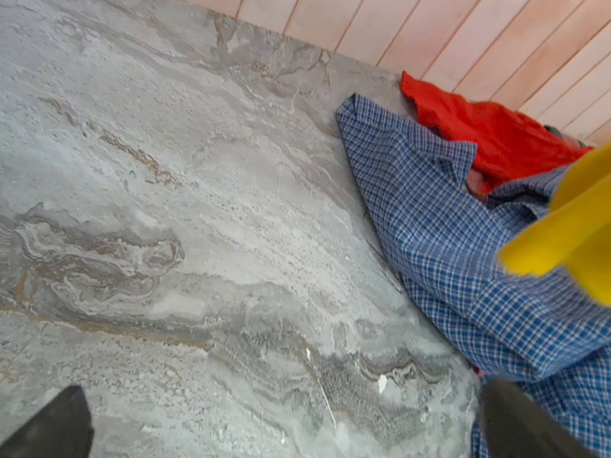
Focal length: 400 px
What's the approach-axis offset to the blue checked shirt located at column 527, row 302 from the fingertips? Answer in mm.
About 137 mm, forward only.
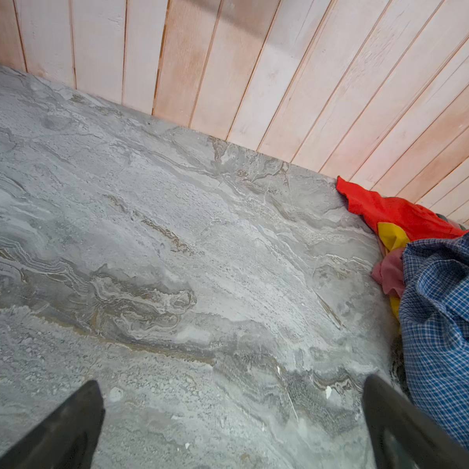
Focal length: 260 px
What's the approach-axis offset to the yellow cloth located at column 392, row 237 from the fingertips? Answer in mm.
About 333 mm, forward only.
